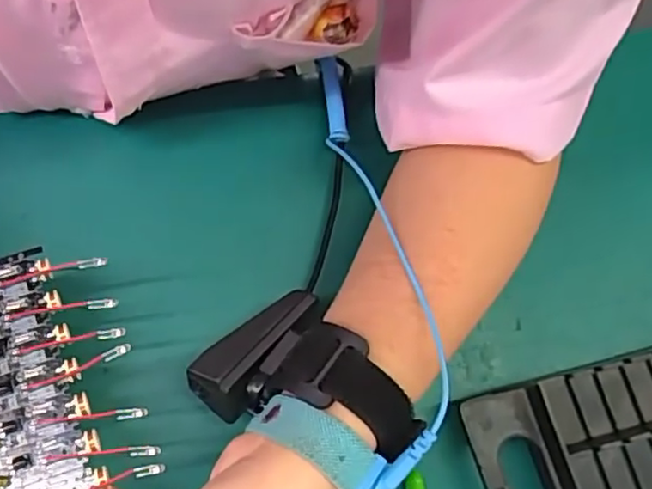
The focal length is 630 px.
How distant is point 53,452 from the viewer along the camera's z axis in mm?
240

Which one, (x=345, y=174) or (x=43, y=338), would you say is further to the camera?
(x=345, y=174)

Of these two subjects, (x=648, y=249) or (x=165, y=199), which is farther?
(x=648, y=249)

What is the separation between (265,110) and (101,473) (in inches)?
8.51

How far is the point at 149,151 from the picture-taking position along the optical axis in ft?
1.131

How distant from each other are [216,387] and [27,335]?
0.086 m

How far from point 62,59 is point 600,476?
337 mm

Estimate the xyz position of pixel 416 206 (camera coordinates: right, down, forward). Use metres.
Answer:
(0.039, -0.016, 0.302)

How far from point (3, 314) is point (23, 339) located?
14 mm

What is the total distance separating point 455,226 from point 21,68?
206mm

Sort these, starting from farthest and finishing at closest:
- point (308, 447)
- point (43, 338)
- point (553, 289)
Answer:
point (553, 289)
point (43, 338)
point (308, 447)

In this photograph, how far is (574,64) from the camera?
0.962 ft

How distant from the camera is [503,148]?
0.982ft

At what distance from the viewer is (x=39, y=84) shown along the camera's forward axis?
296 mm

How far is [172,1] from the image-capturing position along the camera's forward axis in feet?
0.805

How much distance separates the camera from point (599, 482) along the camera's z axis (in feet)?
1.151

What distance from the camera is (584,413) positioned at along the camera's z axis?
0.357 metres

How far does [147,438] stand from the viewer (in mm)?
306

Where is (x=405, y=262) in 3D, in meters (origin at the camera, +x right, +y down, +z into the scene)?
(0.032, 0.008, 0.281)

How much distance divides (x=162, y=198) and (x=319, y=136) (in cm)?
9.6

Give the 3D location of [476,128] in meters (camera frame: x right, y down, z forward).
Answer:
(0.062, -0.049, 0.296)

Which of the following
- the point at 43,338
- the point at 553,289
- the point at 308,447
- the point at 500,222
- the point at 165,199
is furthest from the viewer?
the point at 553,289

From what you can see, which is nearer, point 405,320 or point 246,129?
point 405,320
